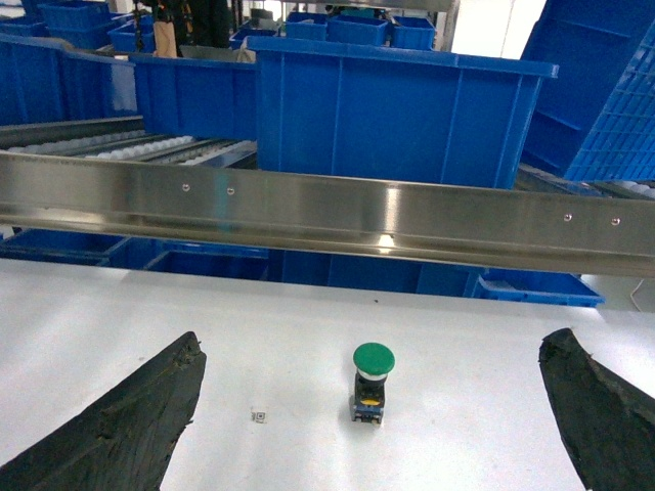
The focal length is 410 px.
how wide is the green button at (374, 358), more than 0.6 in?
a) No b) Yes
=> b
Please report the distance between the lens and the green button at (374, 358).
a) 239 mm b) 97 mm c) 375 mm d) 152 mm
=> c
